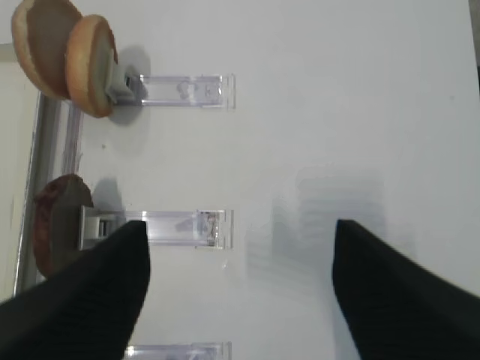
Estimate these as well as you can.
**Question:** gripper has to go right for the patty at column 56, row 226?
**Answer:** Nope

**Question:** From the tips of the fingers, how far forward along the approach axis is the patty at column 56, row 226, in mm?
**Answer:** 152 mm.

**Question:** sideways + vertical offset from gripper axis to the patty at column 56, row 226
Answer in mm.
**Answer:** Left: 146 mm / down: 82 mm.

